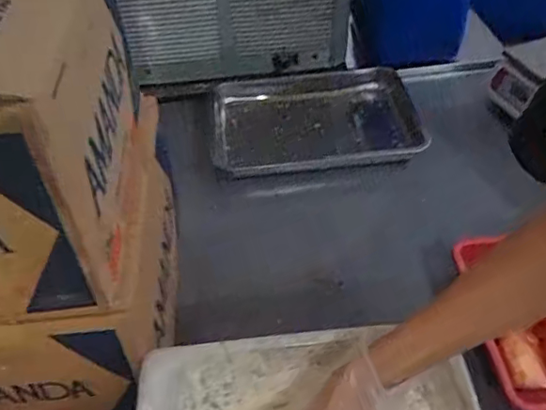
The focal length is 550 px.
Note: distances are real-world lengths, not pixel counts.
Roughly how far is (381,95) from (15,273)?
85.2 cm

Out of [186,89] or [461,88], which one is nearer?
[461,88]

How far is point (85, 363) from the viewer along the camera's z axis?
570 mm

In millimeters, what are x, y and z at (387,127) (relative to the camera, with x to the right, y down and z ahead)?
(218, -148, 1053)

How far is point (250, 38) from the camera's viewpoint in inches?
44.18

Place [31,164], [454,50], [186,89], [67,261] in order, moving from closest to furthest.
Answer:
1. [31,164]
2. [67,261]
3. [186,89]
4. [454,50]

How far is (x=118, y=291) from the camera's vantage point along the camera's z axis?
0.53 metres

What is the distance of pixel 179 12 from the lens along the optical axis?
1.12 m

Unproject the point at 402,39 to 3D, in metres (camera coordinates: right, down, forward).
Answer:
(0.302, -0.387, 1.289)

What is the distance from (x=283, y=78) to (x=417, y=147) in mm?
332

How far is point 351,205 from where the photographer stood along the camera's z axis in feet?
3.28

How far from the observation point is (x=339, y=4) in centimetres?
112.5

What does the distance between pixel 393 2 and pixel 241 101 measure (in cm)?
41.5

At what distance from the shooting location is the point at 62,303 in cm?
50.0

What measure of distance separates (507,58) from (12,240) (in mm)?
977

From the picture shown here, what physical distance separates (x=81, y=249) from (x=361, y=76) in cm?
83.9

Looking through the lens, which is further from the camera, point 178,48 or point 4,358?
point 178,48

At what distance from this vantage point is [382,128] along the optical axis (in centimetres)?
105.7

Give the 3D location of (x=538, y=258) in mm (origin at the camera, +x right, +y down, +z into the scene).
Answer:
(226, 45, 472)

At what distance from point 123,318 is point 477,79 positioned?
858mm

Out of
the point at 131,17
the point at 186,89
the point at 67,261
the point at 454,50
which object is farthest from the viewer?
the point at 454,50

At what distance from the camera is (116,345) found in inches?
21.91

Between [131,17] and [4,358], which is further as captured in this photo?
[131,17]
